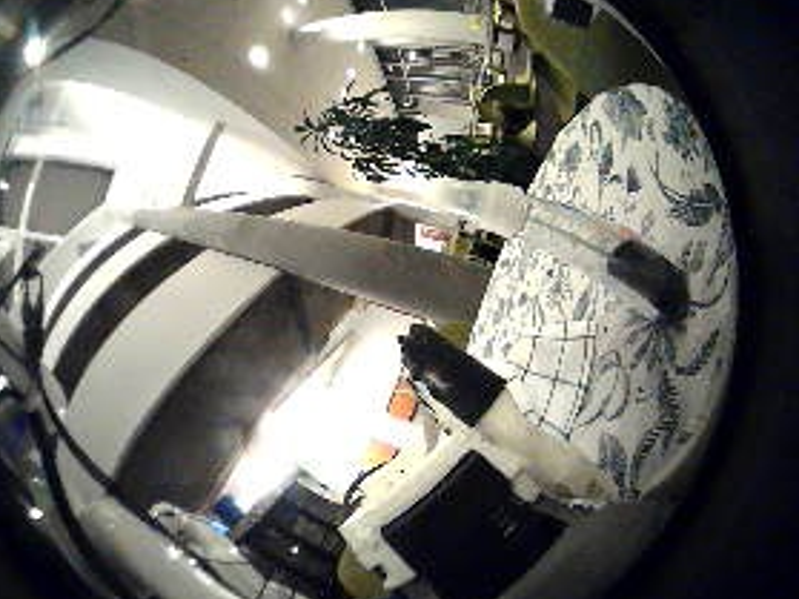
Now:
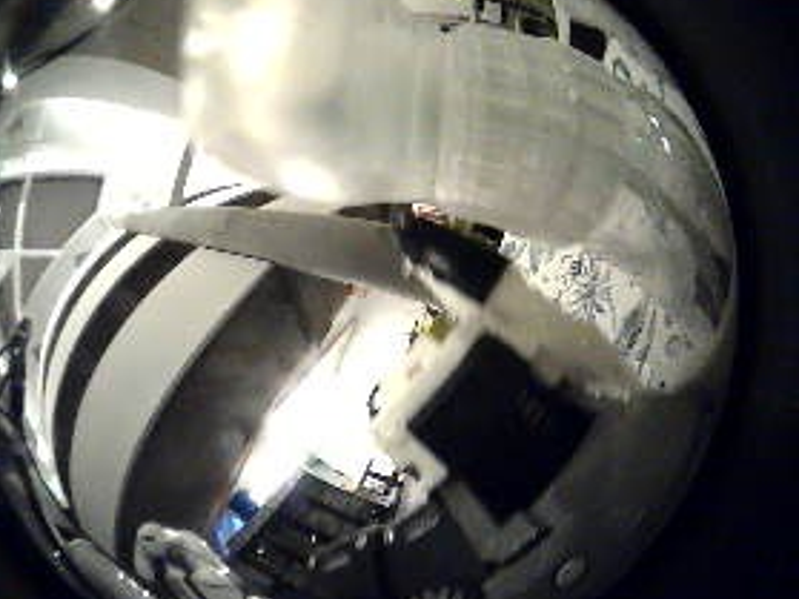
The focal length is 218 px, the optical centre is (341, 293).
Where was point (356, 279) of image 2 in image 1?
[359, 291]
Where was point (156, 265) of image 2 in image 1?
[162, 263]
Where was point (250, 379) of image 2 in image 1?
[250, 379]
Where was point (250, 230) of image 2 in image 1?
[262, 238]
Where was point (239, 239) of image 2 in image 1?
[250, 245]
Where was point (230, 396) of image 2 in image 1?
[230, 395]
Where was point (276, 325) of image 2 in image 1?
[278, 328]
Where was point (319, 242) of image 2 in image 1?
[328, 253]
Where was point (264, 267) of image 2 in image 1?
[273, 275]
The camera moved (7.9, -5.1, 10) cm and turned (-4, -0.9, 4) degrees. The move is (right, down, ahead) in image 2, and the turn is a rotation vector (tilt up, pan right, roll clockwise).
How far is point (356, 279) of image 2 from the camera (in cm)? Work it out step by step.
Same point in image 1: (359, 291)
Lens distortion: small
Corrected for the turn = (359, 291) rotated by (4, 0.9, -4) degrees = (362, 274)
Parallax in x = 362 − 356 = 6 px, too small to triangulate
Depth by eye ≈ 192.8 cm
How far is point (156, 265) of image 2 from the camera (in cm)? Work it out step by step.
Same point in image 1: (162, 263)
Lens distortion: too large to triangulate
Depth by eye ≈ 290.8 cm
